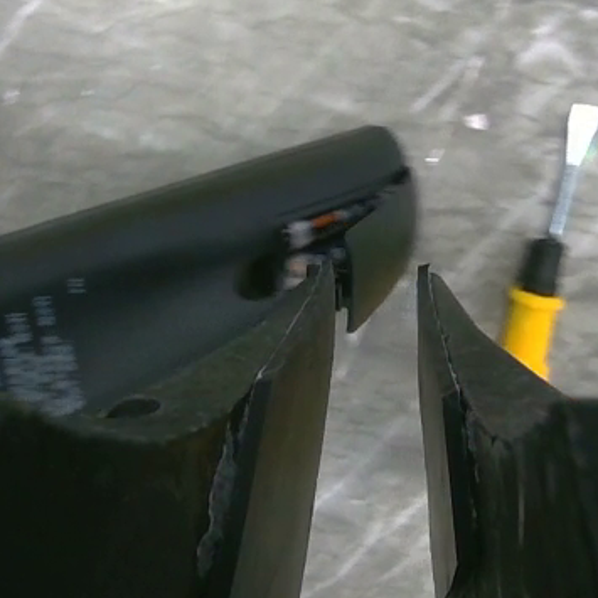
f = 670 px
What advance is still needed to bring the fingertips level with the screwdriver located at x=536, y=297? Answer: 4.3 cm
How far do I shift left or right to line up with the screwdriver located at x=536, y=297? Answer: 5.4 cm right
